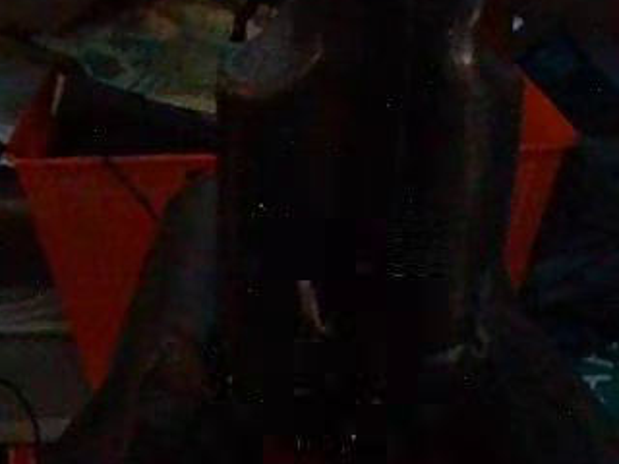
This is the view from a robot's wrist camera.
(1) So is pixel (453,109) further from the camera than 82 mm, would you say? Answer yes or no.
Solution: No.
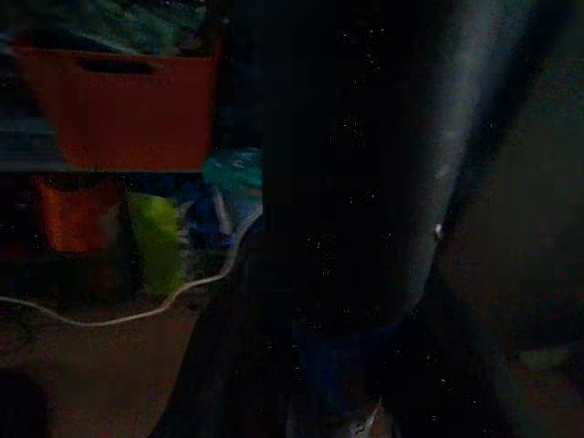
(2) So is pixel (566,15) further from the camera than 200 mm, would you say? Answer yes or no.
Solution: Yes.
